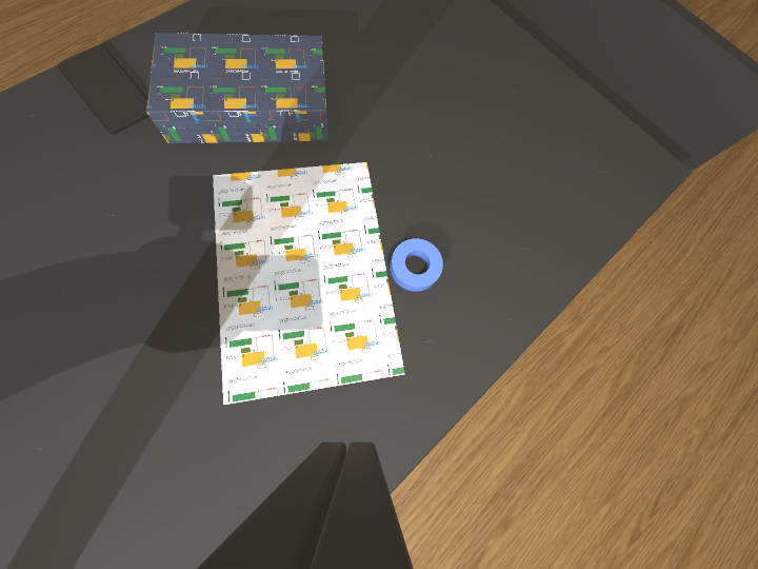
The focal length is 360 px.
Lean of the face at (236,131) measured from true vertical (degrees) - 0°
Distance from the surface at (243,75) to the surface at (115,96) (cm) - 19.2 centimeters
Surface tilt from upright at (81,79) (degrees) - 90°
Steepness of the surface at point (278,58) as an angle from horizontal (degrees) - 0°
